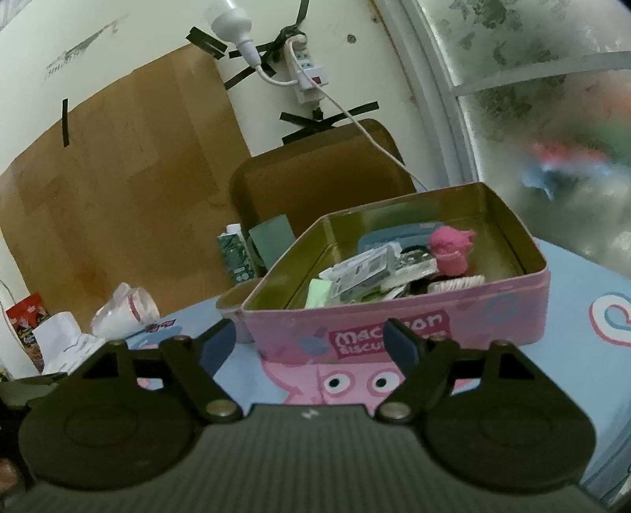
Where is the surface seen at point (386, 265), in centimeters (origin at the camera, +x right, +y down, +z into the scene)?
(7.8, 1.1, 29.7)

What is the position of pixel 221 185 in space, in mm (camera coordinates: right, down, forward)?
(-186, -144, 581)

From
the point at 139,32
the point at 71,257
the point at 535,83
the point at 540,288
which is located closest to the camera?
the point at 540,288

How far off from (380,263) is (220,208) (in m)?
0.405

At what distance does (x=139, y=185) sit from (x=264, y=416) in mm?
632

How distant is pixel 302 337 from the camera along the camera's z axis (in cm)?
26.9

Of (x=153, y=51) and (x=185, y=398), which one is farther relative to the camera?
(x=153, y=51)

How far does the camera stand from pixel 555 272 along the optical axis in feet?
0.822

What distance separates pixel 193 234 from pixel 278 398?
17.66 inches

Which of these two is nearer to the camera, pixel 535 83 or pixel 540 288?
pixel 540 288

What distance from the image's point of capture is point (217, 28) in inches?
15.80

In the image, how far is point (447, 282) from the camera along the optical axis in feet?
0.910

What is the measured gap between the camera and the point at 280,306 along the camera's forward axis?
374 millimetres

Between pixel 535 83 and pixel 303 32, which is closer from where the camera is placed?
pixel 535 83

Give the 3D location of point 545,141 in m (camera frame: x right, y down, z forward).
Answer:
(0.402, -0.193, 0.354)

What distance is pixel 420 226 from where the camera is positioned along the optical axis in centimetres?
41.7

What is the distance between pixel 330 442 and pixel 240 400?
0.252 meters

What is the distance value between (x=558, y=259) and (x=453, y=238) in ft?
0.487

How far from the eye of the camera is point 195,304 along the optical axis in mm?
577

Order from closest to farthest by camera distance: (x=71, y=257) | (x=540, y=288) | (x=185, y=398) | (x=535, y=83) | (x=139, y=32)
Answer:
(x=185, y=398), (x=540, y=288), (x=535, y=83), (x=139, y=32), (x=71, y=257)

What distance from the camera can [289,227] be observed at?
55.1 centimetres

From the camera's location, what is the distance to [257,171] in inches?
22.39

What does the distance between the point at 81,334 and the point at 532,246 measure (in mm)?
693
